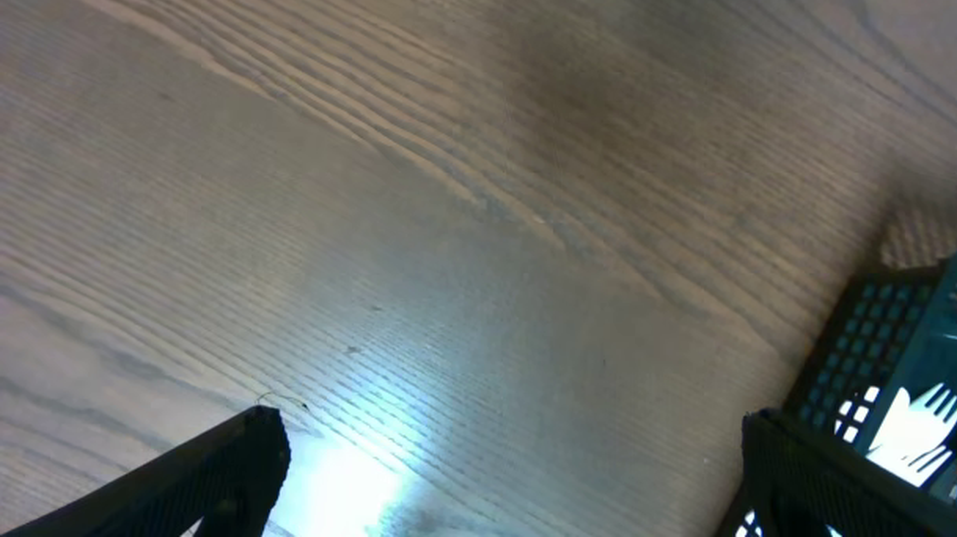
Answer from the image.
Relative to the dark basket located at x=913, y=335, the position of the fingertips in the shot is lower.
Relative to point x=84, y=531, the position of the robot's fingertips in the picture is higher.
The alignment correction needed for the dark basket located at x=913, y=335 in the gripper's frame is 8 inches to the right and 3 inches down.
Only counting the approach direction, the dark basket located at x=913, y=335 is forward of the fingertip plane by 6 inches.
